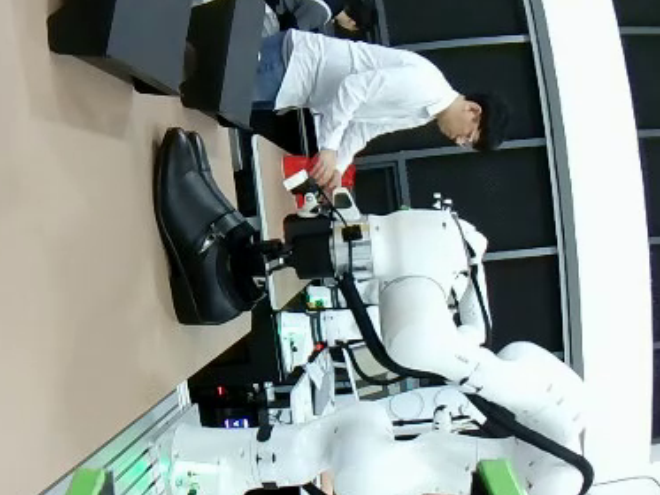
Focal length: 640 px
Q: What's the depth of the spot at (x=600, y=2) in this frame? Roughly is fine.
A: 3.9 meters
Q: What distance separates the white column @ (x=583, y=133) from the camera? Roughly is fine.
A: 4.0 meters
Q: Find the difference in distance from the camera, the spot at (x=487, y=188) versus the spot at (x=4, y=126). Roughly is fine.
A: 3.9 meters
